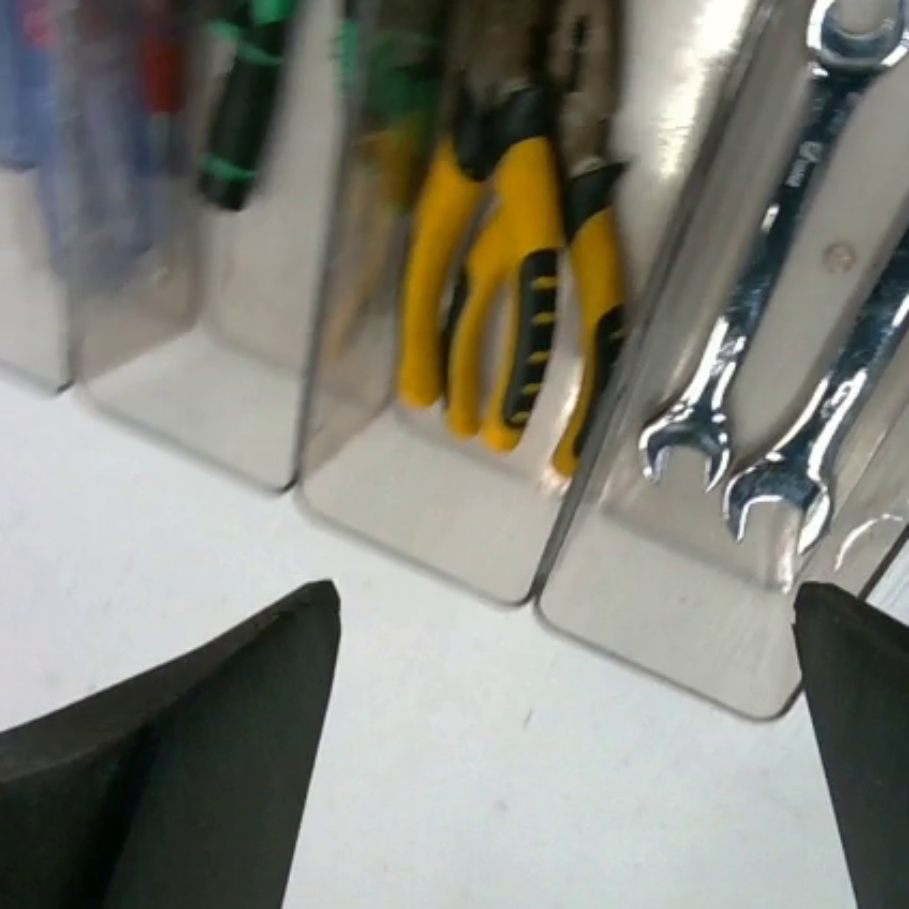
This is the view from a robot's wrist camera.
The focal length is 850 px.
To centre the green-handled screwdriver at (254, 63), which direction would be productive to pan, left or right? left
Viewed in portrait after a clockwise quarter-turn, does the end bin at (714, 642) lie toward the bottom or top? bottom
